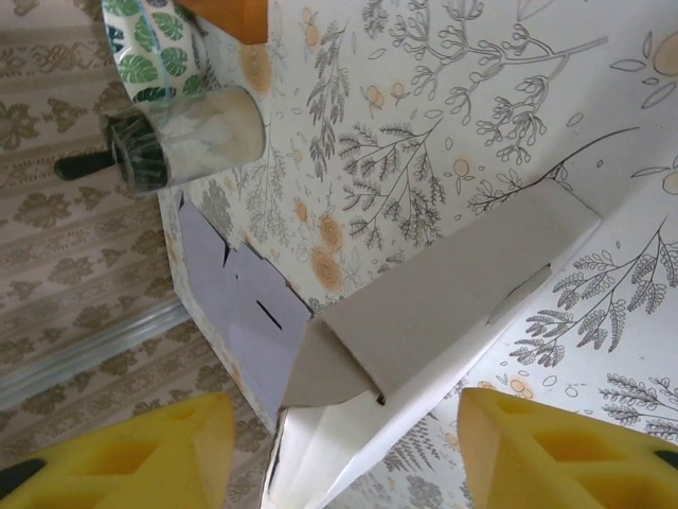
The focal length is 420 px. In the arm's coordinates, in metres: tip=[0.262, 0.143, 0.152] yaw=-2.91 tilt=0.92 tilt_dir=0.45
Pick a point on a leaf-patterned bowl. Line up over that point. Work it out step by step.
Leaf-patterned bowl: at (154, 36)
Where the gripper would land: (402, 372)
Error right in the picture ~ -0.318 m
Error up in the picture ~ 0.042 m
Picture right, in the arm's axes = (cos(yaw), sin(yaw)) = (cos(-2.91), sin(-2.91)) = (-0.973, -0.230)
Picture up, in the arm's axes = (-sin(yaw), cos(yaw)) = (0.230, -0.973)
Move = error right * picture right + error up * picture up = -0.318 * (-0.973, -0.230) + 0.042 * (0.230, -0.973) = (0.319, 0.032) m
Target = tip + move = (0.262, 0.143) + (0.319, 0.032) = (0.581, 0.175) m
Distance to move = sqrt(0.319**2 + 0.032**2) = 0.321 m
Lined up to begin with (within 0.02 m)? 0.321 >= 0.02, so no
